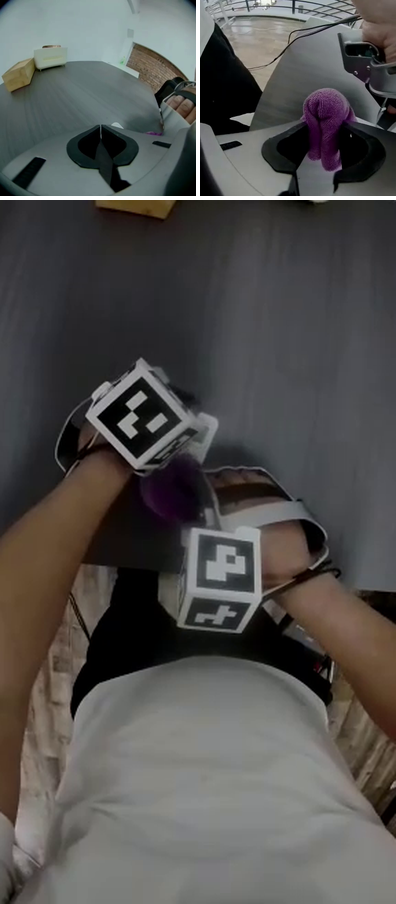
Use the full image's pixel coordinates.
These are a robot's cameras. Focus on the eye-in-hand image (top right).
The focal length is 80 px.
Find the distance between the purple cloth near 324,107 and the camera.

Estimated at 7.9 cm.

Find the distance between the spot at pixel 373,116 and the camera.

Estimated at 14.1 cm.

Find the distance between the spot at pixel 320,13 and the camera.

Estimated at 159.8 cm.

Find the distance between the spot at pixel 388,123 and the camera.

Estimated at 7.2 cm.

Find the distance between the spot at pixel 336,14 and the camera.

Estimated at 147.2 cm.

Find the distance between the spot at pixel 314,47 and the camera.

Estimated at 20.4 cm.

